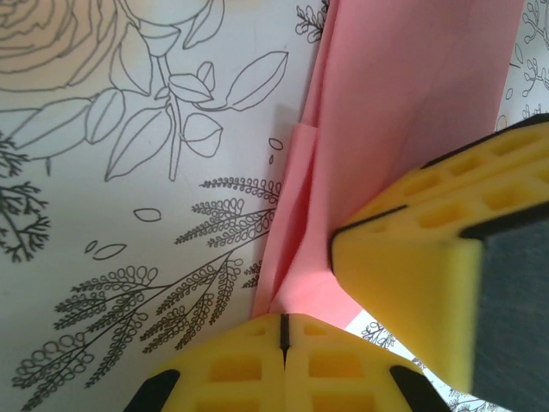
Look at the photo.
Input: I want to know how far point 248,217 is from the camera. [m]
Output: about 0.084m
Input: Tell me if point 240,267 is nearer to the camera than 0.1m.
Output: yep
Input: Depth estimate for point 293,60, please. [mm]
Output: about 83mm
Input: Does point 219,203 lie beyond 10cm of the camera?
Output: nope
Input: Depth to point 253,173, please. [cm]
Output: about 8.2cm
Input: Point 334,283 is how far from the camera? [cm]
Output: about 10.0cm
